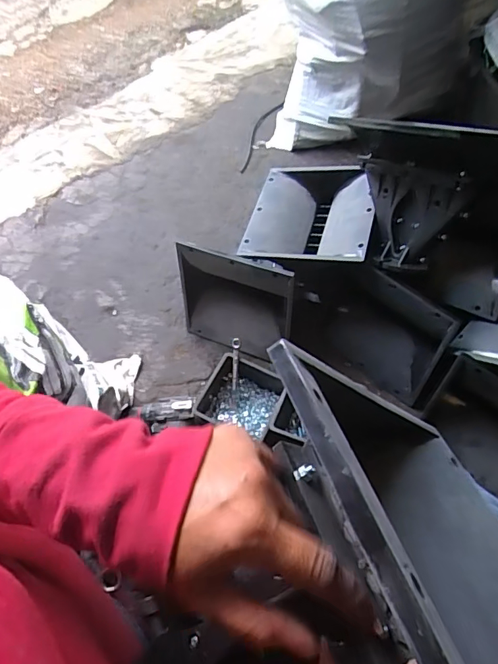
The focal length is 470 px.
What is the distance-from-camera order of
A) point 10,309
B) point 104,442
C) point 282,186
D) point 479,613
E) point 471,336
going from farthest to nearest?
point 282,186 > point 471,336 > point 10,309 > point 479,613 > point 104,442

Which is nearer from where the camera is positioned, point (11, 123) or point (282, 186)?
point (282, 186)

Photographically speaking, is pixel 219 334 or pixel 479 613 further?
pixel 219 334

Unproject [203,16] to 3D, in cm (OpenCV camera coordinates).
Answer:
(-21.2, -148.2, 222.1)

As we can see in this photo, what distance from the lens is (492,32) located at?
99.9cm

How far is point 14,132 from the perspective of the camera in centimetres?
168.4

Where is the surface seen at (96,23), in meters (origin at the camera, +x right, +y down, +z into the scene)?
(-0.720, -1.457, 2.230)

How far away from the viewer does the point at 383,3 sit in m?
0.986

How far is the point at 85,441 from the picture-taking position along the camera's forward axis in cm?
25.2

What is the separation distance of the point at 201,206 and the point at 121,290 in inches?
12.43

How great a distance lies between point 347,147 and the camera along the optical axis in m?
1.237

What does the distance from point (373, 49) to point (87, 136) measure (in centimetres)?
89.3

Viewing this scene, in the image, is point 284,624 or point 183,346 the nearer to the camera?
point 284,624

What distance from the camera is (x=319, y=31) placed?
1.108 m

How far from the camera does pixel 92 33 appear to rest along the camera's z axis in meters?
2.194

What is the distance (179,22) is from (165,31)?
18.0cm

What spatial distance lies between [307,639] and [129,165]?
1.340 meters

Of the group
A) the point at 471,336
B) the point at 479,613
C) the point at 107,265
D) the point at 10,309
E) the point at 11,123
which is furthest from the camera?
the point at 11,123

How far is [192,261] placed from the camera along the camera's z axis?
35.52 inches

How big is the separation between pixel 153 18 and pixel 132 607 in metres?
2.621

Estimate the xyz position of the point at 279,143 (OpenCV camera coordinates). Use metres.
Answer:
(0.087, -0.535, 1.339)

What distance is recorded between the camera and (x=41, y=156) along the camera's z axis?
145.6 cm

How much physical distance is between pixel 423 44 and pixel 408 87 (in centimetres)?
9.5
